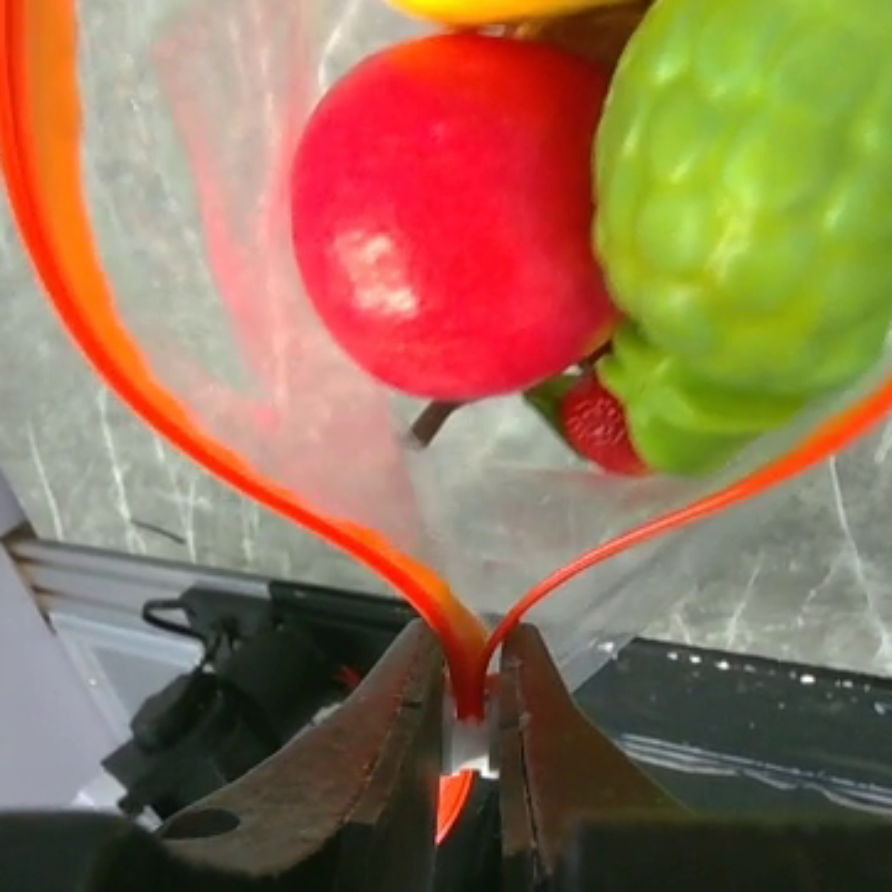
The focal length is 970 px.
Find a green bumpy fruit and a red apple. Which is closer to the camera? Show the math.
Green bumpy fruit: pixel (794, 77), depth ≈ 14.5 cm
Red apple: pixel (443, 181), depth ≈ 17.0 cm
Depths: 14.5 < 17.0
Closer: green bumpy fruit
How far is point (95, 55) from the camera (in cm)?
43.5
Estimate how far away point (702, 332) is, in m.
0.164
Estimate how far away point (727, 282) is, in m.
0.156
